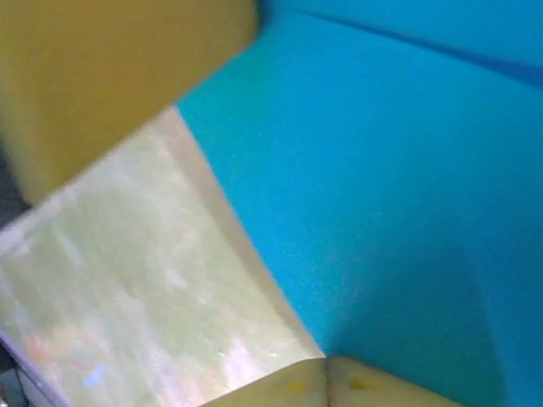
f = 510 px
**I want to know how far the spot at <320, 73> is from the camera.**
71 mm

**Estimate depth: the spot at <130, 398>.**
184 mm

**Which one is farther, camera-wise: the spot at <132, 388> or the spot at <406, 204>?**
The spot at <132, 388>

**What depth would a depth sensor at the camera report for the spot at <47, 229>?**
180 mm

